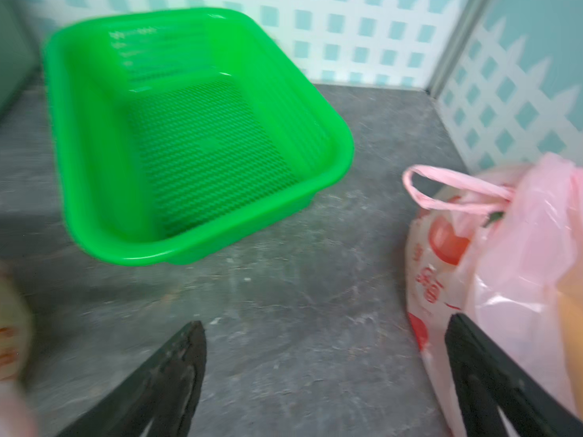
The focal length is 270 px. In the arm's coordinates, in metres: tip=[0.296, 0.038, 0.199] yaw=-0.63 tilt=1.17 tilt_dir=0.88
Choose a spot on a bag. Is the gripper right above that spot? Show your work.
Bag: pixel (536, 248)
Spot straight below the gripper: (295, 396)
Gap right in the picture ≈ 0.154 m
Gap up in the picture ≈ 0.069 m
Picture right, in the arm's axes = (cos(yaw), sin(yaw)) = (cos(-0.63), sin(-0.63)) = (0.808, -0.589)
Picture up, in the arm's axes = (-sin(yaw), cos(yaw)) = (0.589, 0.808)
Move = gap right × picture right + gap up × picture up = 0.154 × (0.808, -0.589) + 0.069 × (0.589, 0.808) = (0.165, -0.035) m
Goal = tip + move = (0.296, 0.038) + (0.165, -0.035) = (0.461, 0.003) m
Distance to move = √(0.165² + (-0.035)²) = 0.169 m
Lined up (within 0.02 m)? 0.169 ≥ 0.02, so no
